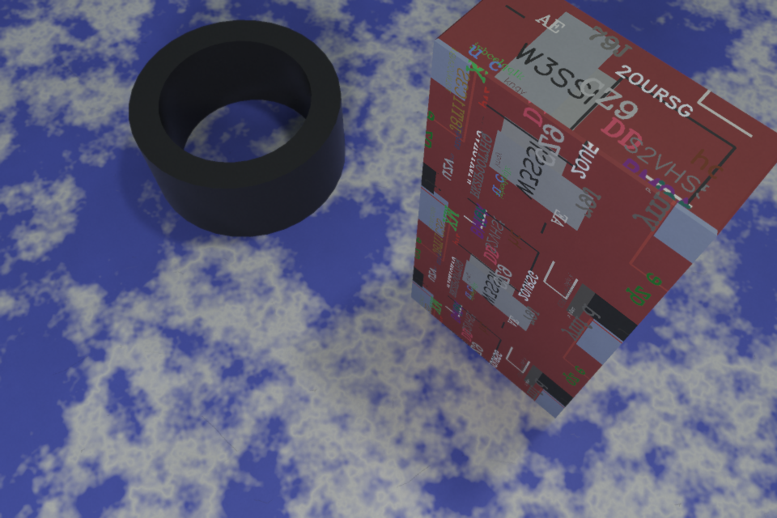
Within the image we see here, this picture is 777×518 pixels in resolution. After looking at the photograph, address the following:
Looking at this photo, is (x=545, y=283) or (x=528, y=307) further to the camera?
(x=528, y=307)

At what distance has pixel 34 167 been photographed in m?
0.396

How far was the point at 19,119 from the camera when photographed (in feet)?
1.346

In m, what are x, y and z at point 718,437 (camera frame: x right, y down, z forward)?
(0.153, 0.083, 0.333)

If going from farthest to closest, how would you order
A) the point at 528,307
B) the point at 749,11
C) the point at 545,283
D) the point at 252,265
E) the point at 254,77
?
the point at 749,11
the point at 254,77
the point at 252,265
the point at 528,307
the point at 545,283

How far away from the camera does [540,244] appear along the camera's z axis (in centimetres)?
23.5

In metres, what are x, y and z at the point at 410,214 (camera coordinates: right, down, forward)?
(0.012, -0.024, 0.384)

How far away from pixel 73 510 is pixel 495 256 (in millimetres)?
217

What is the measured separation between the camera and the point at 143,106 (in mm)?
355

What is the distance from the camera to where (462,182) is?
244 mm

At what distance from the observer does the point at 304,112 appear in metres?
0.405

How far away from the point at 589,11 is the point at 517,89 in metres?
0.296

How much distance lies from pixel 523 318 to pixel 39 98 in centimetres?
31.2

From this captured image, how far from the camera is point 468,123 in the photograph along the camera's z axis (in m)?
0.216

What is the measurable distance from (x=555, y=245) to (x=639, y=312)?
3.3cm

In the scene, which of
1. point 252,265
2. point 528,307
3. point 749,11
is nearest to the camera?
point 528,307

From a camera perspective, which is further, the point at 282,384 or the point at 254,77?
the point at 254,77

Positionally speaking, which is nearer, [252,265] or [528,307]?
[528,307]

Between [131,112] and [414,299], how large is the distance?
168 mm

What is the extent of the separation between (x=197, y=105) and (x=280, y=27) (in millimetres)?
65

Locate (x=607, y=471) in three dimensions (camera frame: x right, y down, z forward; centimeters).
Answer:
(9.9, 9.7, 32.6)

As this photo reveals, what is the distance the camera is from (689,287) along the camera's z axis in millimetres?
366

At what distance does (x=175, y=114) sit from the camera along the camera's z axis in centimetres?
38.2
